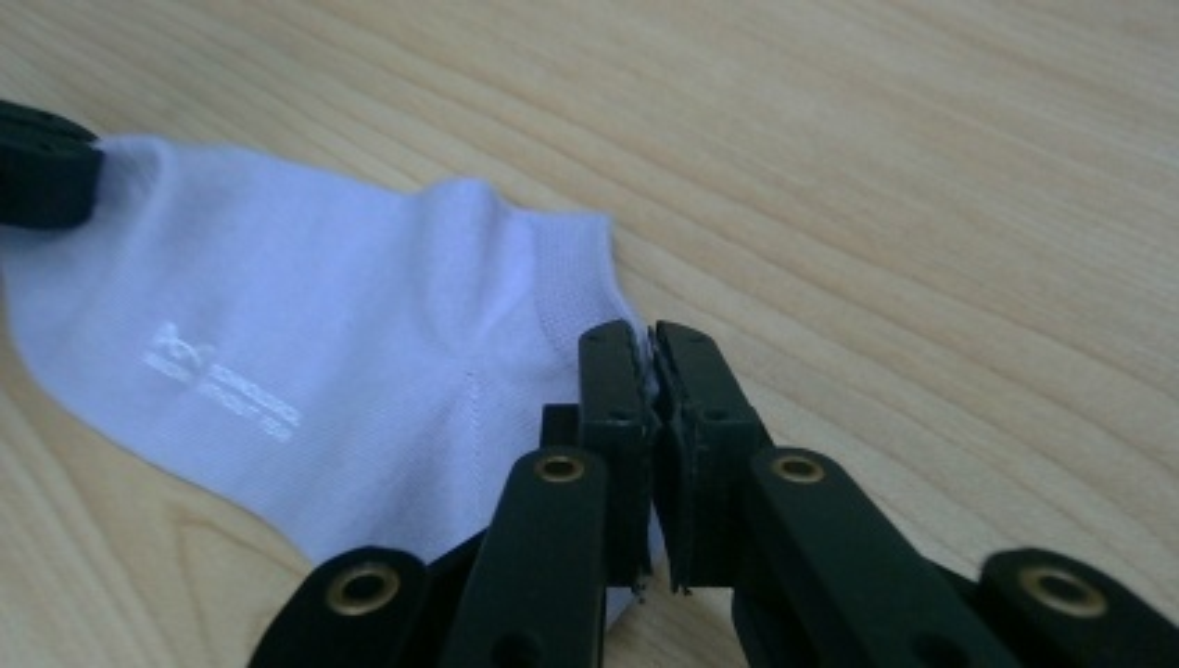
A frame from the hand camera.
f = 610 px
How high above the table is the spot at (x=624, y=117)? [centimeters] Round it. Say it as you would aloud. Zero centimetres
